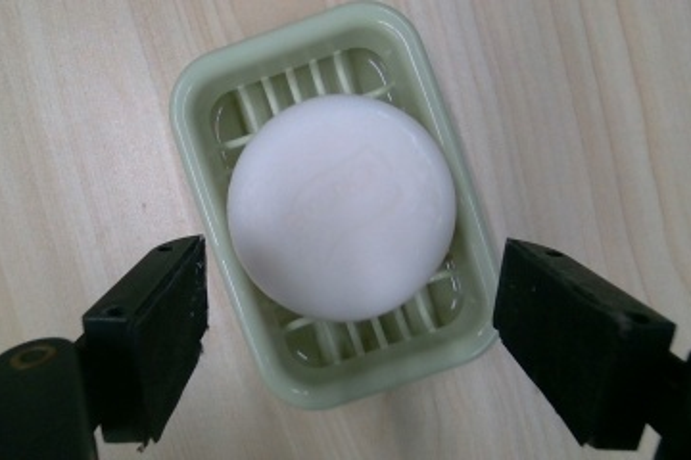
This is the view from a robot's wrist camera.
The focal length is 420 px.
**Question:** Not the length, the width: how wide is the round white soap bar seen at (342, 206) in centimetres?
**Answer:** Roughly 6.2 cm.

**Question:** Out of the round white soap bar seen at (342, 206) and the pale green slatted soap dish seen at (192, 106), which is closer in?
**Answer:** The round white soap bar.

